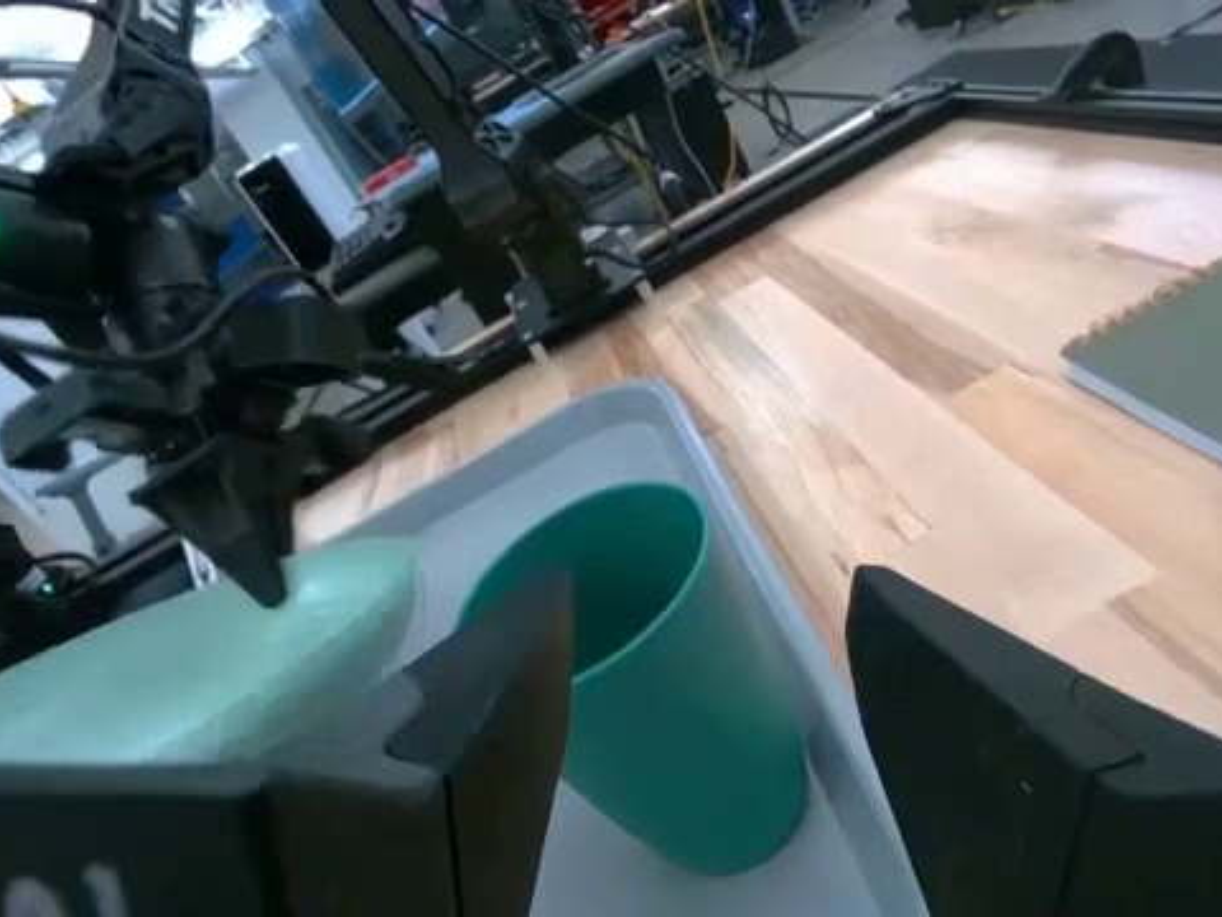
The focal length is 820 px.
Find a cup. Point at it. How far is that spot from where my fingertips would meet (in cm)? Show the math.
Where the fingertips would meet: pixel (714, 600), depth: about 10.9 cm
Cup: pixel (686, 762), depth: about 21.6 cm
Forward = object depth - fingertip depth = 21.6 - 10.9 = 10.7 cm
Right of the fingertips: about 0.3 cm
Down from the fingertips: about 6.2 cm
Distance = sqrt(forward^2 + right^2 + down^2) = sqrt(10.7^2 + 0.3^2 + 6.2^2) = 12.4 cm
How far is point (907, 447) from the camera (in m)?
0.382
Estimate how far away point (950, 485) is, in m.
0.345
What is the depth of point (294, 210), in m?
1.957
